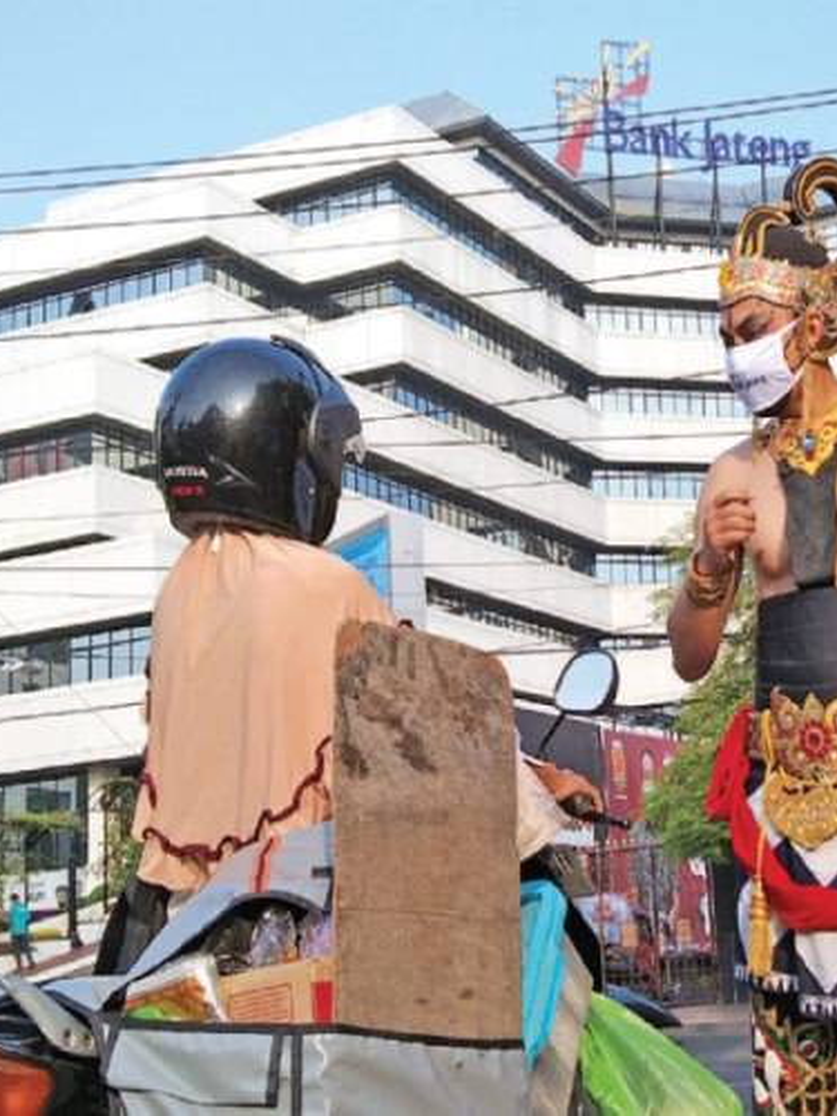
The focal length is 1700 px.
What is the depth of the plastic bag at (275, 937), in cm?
287.3
